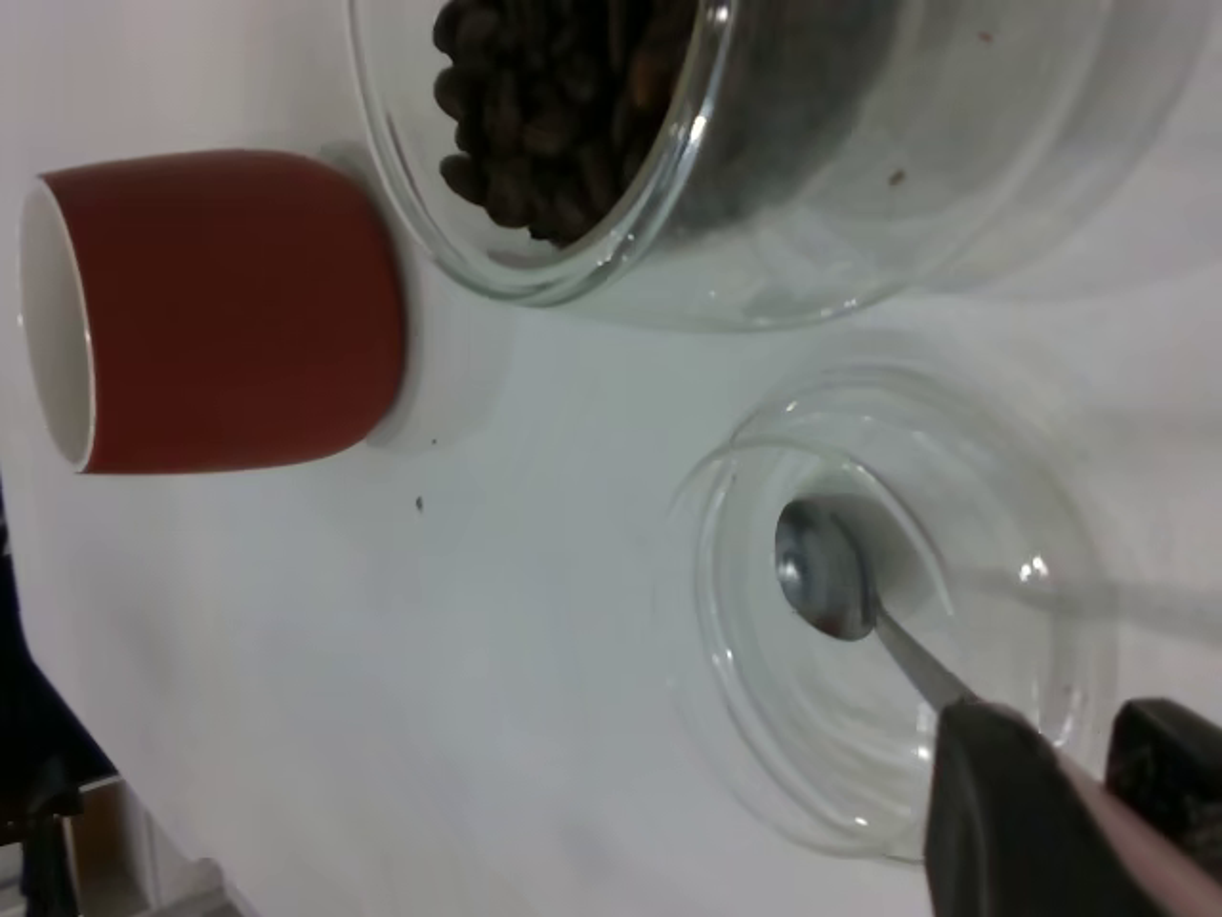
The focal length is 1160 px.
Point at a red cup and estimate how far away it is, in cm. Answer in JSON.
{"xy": [214, 306], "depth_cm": 30.4}
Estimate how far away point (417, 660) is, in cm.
38.3
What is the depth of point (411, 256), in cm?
33.8
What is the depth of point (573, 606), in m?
0.304
